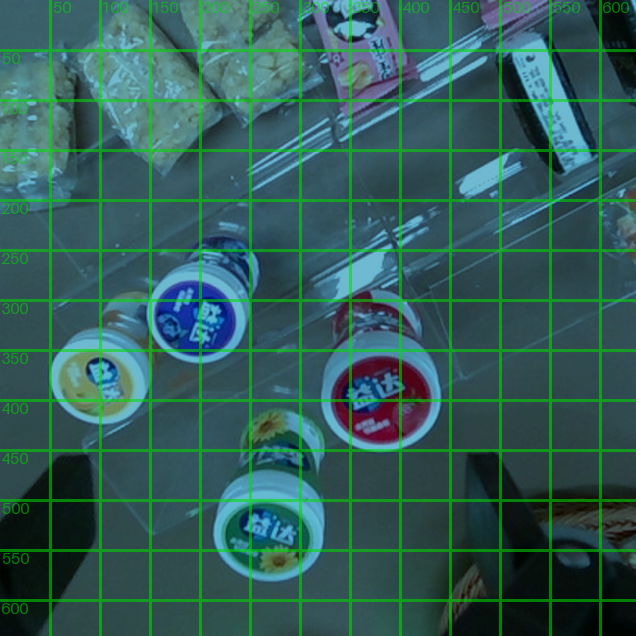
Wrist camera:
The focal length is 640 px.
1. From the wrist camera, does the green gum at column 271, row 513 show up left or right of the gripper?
left
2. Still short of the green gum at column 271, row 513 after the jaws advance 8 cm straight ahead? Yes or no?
yes
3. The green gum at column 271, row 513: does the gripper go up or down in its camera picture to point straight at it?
down
